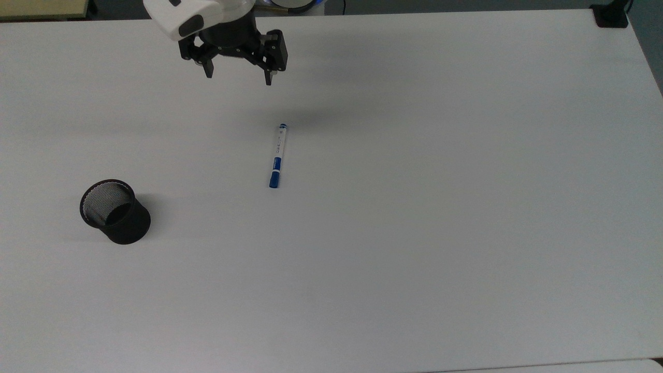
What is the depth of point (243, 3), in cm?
54.3
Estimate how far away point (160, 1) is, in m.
0.52
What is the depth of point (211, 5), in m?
0.52
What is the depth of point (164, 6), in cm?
52.0
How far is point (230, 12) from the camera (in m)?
0.54
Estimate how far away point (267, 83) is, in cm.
71.5
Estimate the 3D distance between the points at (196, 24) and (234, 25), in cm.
5.3
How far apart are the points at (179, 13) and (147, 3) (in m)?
0.04
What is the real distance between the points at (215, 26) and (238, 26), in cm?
2.8
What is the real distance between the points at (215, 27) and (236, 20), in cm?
2.7
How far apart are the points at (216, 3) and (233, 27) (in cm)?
5.4
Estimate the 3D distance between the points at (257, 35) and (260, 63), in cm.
4.6
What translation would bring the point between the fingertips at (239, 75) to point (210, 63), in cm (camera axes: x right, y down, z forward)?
-4.3, -1.5, -1.4
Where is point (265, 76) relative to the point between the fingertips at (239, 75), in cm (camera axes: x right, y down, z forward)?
4.4, 0.7, -2.4
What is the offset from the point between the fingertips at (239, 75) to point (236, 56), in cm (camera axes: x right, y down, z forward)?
0.8, -1.3, -6.4
